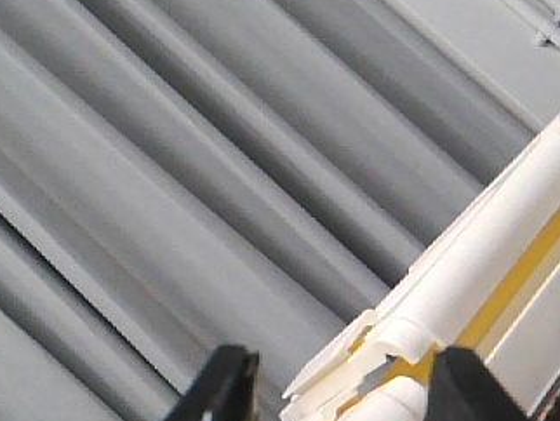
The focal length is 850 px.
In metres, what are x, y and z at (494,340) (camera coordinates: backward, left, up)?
(-0.372, -0.093, -0.056)

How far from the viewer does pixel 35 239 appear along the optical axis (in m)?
0.866

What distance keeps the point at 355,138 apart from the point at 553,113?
0.265 metres

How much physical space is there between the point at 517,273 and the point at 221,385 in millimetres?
309

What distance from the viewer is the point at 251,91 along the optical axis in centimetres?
101.3

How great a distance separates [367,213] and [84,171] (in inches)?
12.32

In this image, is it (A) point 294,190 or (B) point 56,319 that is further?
(A) point 294,190

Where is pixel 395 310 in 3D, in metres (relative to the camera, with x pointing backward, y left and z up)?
(-0.385, -0.052, -0.045)

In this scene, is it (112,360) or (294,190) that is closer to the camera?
(112,360)

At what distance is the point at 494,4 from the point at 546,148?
756mm

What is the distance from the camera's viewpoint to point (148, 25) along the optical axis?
1002 millimetres

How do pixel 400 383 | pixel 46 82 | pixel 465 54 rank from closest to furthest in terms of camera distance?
pixel 400 383, pixel 46 82, pixel 465 54

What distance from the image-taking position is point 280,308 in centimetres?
88.6

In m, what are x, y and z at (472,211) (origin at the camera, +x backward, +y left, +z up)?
(-0.438, -0.099, -0.001)

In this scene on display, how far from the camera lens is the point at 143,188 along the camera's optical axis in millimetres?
904

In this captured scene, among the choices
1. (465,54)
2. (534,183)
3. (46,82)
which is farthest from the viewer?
(465,54)

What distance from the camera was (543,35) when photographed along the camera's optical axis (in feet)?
3.632

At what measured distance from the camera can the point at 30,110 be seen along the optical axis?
3.006ft

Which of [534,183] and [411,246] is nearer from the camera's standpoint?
[534,183]

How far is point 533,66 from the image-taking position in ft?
3.609

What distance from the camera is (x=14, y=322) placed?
0.829m

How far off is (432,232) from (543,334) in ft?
2.139

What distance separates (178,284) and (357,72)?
36.0cm
